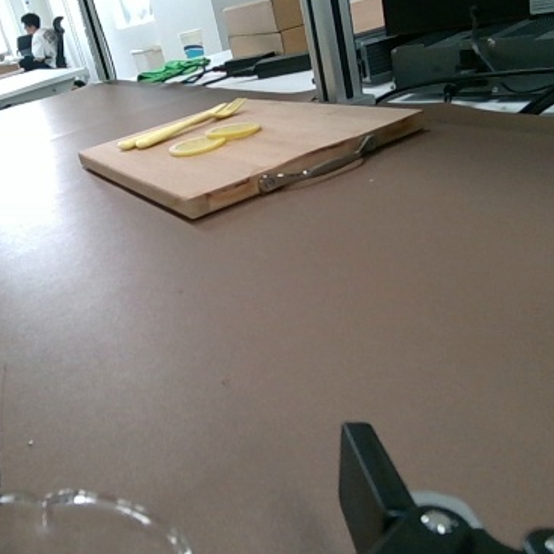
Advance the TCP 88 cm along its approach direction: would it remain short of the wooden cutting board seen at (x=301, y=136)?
No
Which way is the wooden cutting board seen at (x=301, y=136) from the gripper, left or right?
Looks like right.
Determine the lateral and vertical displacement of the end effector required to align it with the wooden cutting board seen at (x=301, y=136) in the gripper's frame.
It's 9.5 cm to the right and 9.3 cm up in the gripper's frame.
